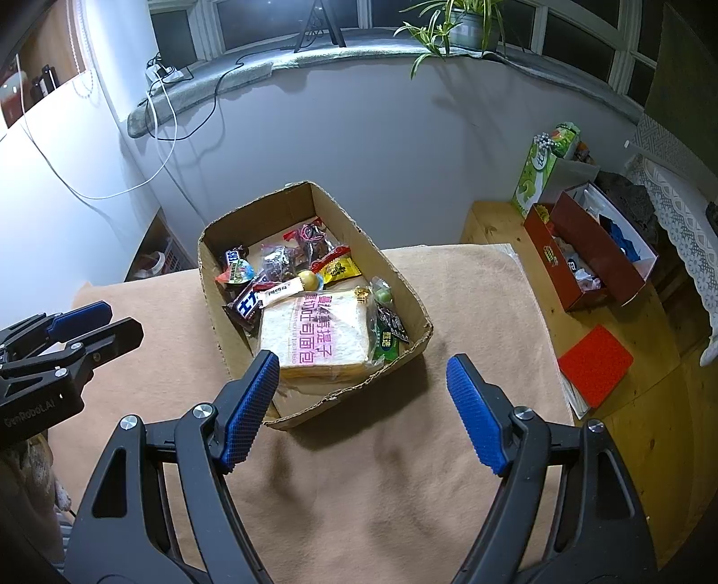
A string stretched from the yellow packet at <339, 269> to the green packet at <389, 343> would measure 10.9 centimetres.
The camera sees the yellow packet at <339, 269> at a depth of 31.0 centimetres.
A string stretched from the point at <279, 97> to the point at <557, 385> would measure 68.6 centimetres.
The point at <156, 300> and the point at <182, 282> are 5.0 centimetres apart.
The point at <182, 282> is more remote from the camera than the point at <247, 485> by 13.8 centimetres.
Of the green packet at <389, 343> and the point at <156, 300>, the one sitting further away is the point at <156, 300>.
